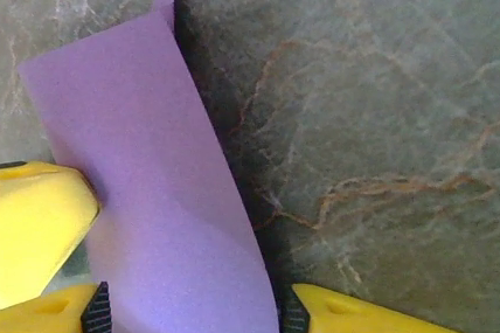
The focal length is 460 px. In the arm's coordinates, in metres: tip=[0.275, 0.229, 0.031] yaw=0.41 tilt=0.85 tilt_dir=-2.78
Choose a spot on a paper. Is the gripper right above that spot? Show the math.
Paper: pixel (168, 196)
Where the gripper would land: (232, 282)
Error right in the image: about -0.020 m
Error up in the image: about 0.013 m
Image right, in the arm's axes = (cos(yaw), sin(yaw)) = (cos(0.41), sin(0.41)) = (0.917, 0.399)
Image up, in the arm's axes = (-sin(yaw), cos(yaw)) = (-0.399, 0.917)
Move = error right * image right + error up * image up = -0.020 * (0.917, 0.399) + 0.013 * (-0.399, 0.917) = (-0.024, 0.004) m
Target = tip + move = (0.275, 0.229) + (-0.024, 0.004) = (0.251, 0.233) m
Length of the move = sqrt((-0.024)^2 + 0.004^2) = 0.024 m
Lined up (within 0.02 m)? 0.024 >= 0.02, so no
